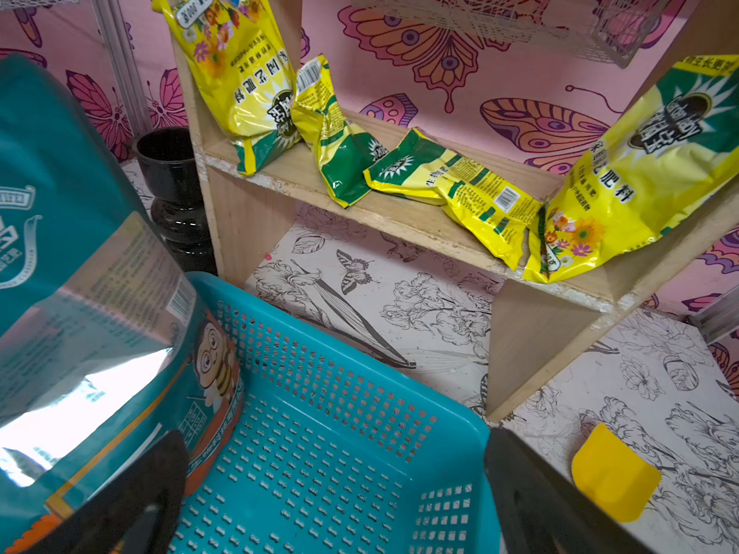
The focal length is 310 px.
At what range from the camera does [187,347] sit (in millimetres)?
225

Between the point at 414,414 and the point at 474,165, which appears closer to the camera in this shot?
the point at 414,414

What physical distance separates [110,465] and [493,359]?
427mm

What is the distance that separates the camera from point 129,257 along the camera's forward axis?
195 millimetres

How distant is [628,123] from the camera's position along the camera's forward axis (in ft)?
0.84

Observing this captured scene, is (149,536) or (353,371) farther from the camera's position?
(353,371)

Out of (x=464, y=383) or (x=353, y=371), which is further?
(x=464, y=383)

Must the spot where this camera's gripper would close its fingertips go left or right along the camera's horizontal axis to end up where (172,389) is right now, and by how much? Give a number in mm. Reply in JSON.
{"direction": "left", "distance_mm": 133}

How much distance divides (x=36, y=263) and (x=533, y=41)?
1.945ft

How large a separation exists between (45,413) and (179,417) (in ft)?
0.25

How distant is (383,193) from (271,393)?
24.7cm

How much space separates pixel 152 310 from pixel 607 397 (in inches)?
22.04

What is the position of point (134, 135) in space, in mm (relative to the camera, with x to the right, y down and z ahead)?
(-541, -304, 658)

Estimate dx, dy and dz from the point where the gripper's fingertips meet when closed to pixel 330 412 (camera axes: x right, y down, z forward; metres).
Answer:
(-0.035, 0.090, 0.247)

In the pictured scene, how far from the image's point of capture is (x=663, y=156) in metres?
0.21

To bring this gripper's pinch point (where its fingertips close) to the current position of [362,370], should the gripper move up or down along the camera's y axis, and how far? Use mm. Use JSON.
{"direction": "down", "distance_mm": 34}

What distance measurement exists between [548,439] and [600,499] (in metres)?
0.06

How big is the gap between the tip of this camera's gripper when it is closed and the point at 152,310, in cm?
18.1

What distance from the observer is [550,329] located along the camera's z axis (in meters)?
0.33

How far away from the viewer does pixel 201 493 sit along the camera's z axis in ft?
0.93

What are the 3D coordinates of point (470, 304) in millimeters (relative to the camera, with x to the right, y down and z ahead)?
(164, 41, 532)

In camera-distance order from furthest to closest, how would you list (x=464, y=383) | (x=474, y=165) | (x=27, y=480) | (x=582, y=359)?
(x=582, y=359) → (x=464, y=383) → (x=474, y=165) → (x=27, y=480)

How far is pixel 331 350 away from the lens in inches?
11.85

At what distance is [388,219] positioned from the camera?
10.66 inches

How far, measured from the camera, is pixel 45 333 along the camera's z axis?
6.25 inches

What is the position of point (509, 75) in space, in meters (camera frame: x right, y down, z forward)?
(0.207, -0.283, 0.485)

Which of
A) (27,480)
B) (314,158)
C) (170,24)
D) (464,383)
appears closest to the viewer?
(27,480)
